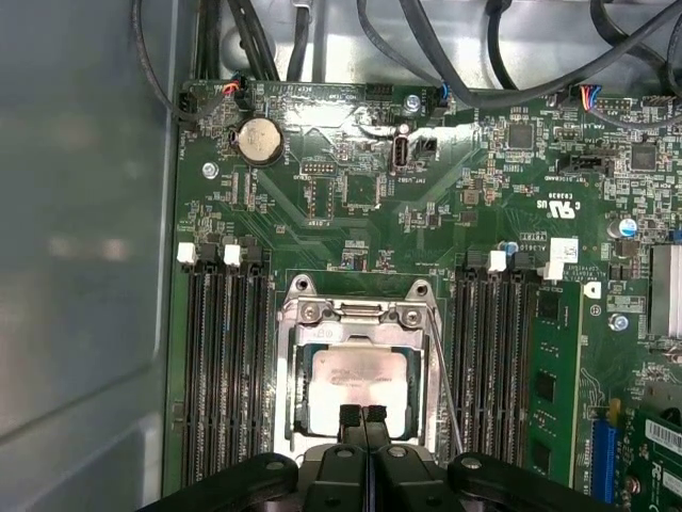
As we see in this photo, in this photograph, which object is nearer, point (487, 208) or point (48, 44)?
point (48, 44)

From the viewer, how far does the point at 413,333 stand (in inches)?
7.54

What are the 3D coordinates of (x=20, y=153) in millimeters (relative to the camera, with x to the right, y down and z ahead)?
(-83, -28, 109)

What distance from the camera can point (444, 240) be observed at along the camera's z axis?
198 mm

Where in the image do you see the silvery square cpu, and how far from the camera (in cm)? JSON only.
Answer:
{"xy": [357, 371], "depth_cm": 19.0}

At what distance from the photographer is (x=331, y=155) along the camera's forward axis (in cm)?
20.0

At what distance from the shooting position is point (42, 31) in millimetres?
115

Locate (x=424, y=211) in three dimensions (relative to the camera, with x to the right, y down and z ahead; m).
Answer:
(0.040, -0.023, 0.199)

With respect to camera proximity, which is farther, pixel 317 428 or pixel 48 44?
pixel 317 428

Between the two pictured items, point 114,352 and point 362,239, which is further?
point 362,239

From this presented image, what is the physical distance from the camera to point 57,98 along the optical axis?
122mm

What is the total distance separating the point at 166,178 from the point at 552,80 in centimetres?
18.2

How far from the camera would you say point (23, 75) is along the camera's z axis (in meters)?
0.109

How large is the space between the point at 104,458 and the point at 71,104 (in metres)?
0.126

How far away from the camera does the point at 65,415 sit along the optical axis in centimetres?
13.3

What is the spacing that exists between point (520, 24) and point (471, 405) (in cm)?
19.0

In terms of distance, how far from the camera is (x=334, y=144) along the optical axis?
0.200 m

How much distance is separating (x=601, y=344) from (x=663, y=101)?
11.7cm
